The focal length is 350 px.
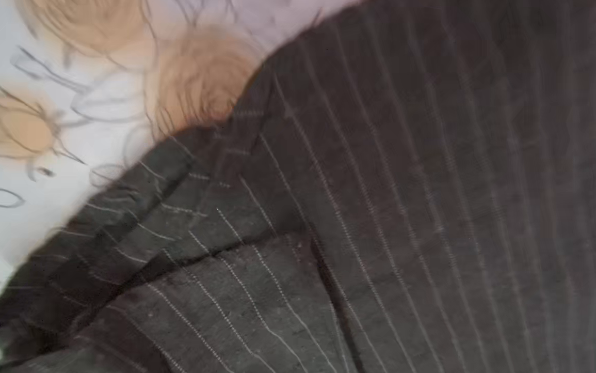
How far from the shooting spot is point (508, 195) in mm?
139

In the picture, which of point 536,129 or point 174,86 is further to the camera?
point 536,129

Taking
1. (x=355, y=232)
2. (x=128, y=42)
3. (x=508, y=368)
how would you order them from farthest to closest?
(x=508, y=368), (x=355, y=232), (x=128, y=42)

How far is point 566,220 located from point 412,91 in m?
0.099

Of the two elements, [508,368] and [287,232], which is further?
[508,368]

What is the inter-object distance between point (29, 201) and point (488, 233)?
165 mm

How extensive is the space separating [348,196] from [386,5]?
0.059 m

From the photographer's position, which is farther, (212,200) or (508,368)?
(508,368)

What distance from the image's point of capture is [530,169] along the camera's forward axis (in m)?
0.140

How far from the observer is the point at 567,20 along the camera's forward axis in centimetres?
13.1

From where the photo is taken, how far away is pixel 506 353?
15.9 centimetres

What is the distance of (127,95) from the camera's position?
114 mm

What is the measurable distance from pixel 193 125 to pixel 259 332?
0.242 ft

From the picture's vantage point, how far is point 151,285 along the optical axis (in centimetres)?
11.7

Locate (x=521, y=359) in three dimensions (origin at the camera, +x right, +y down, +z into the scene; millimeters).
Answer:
(118, 84, 161)

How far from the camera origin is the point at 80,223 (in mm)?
116

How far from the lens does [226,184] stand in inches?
4.75

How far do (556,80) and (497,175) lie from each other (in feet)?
0.127

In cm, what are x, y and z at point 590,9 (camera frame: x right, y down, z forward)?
(10.8, -6.0, 13.1)

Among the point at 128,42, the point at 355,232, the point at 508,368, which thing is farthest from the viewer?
the point at 508,368

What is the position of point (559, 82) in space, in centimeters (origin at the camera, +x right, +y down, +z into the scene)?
(10.1, -3.7, 13.4)

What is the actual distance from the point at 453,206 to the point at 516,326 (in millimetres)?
76

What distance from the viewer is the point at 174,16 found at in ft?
0.370
